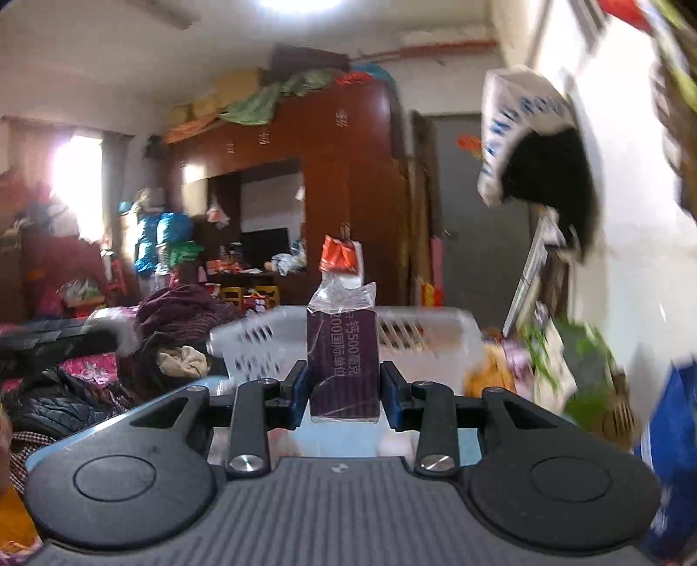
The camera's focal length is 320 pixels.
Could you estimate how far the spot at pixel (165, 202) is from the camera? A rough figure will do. 3.3 meters
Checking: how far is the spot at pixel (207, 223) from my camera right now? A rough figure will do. 3.1 meters
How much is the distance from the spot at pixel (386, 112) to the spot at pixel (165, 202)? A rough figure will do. 2.7 meters
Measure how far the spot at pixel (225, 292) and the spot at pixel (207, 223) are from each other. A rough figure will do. 0.8 meters
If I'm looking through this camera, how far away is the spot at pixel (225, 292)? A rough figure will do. 3.0 meters
